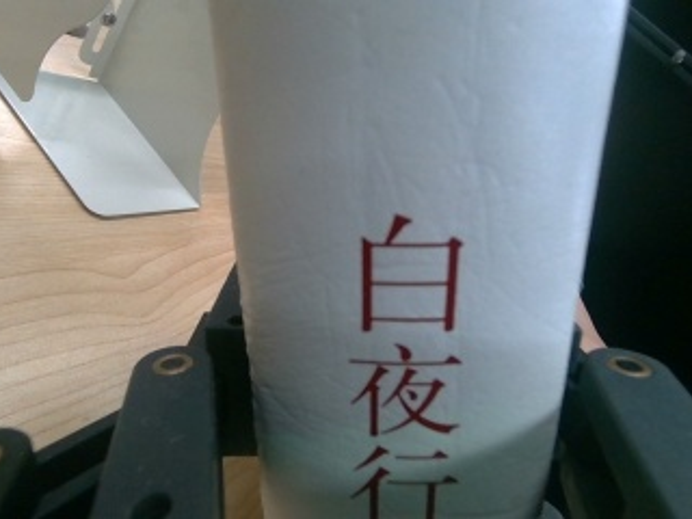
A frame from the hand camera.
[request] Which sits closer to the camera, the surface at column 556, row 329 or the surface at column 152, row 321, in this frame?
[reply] surface at column 556, row 329
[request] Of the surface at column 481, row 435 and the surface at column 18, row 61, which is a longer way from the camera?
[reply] surface at column 18, row 61
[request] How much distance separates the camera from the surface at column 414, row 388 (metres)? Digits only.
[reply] 0.065
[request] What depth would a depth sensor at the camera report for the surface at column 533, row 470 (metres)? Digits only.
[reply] 0.073
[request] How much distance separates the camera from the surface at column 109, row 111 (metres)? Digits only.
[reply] 0.327
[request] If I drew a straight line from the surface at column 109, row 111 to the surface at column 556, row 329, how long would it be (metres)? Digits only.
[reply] 0.349
